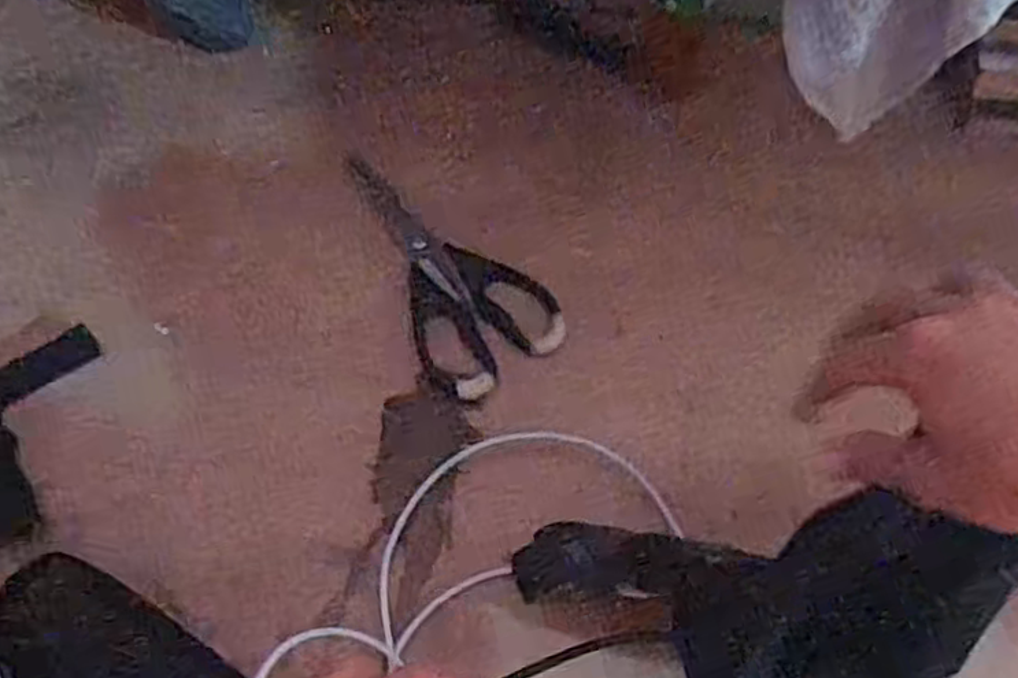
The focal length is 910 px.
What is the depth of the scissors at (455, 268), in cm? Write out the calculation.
Edge pixels: (348, 169), (564, 320)
Real size across the line of sight ≈ 18.7 cm
Size in pixels = √((564 − 348)² + (320 − 169)²) = 264 px
Depth = focal length × real size / size in pixels = 910 × 18.7 / 264 = 64.5 cm
